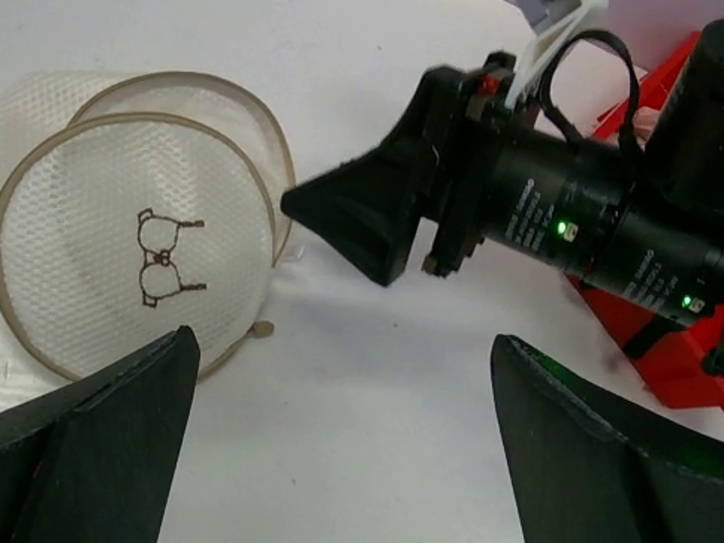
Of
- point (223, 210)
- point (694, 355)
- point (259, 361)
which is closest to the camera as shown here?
point (223, 210)

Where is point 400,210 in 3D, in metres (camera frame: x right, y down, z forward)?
(0.017, -0.028, 0.265)

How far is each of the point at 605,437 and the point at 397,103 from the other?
49.1 cm

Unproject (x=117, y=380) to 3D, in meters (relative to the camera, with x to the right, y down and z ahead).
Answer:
(-0.045, 0.020, 0.107)

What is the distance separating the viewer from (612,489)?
0.253 feet

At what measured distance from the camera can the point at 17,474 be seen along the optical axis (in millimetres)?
74

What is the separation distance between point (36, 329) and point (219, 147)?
14.3 centimetres

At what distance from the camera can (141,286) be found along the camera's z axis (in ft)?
1.075

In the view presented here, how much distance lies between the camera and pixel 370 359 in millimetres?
439

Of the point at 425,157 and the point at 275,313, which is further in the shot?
the point at 275,313

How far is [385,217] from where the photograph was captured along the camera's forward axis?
0.276 m

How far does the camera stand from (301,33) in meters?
0.510

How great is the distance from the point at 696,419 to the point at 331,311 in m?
0.433

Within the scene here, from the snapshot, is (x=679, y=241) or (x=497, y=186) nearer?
(x=679, y=241)

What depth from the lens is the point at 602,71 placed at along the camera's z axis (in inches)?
29.04

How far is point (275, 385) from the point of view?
39.7 centimetres

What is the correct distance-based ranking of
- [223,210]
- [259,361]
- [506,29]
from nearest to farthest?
[223,210]
[259,361]
[506,29]

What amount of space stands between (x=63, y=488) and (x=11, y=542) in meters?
0.012

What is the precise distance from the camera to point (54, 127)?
0.373 meters

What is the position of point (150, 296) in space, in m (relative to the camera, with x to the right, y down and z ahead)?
(-0.119, 0.014, 0.331)

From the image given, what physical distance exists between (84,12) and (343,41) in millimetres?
216

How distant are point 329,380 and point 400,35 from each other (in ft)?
1.148

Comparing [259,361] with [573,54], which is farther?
[573,54]
